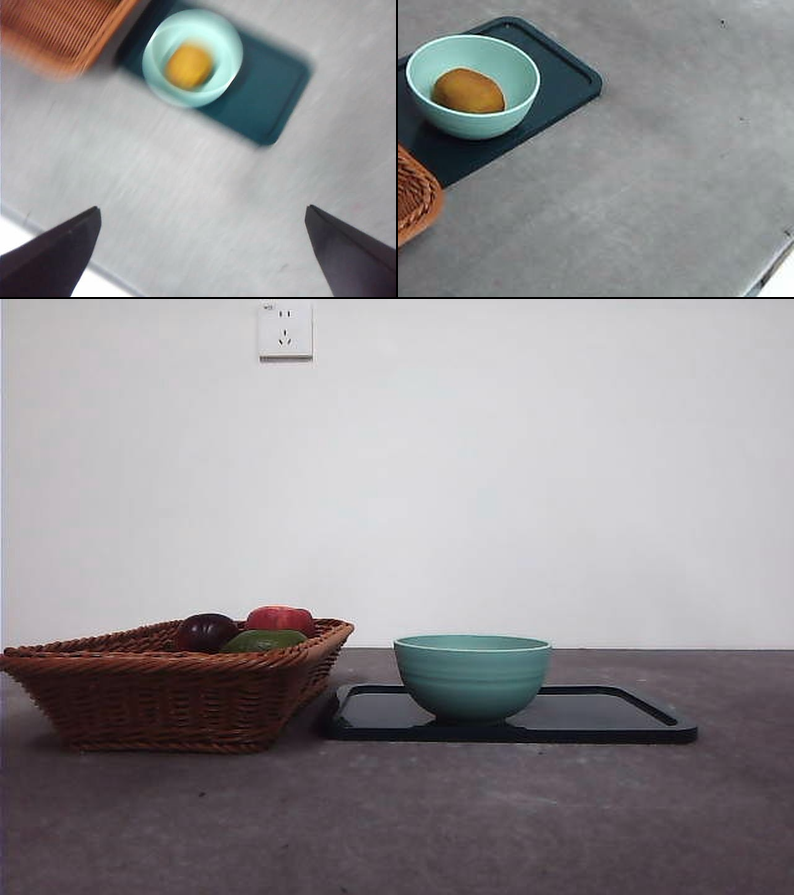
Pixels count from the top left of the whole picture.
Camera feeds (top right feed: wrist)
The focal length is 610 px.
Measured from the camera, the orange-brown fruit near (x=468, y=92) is 0.570 m away.
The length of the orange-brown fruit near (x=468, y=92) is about 0.068 m.
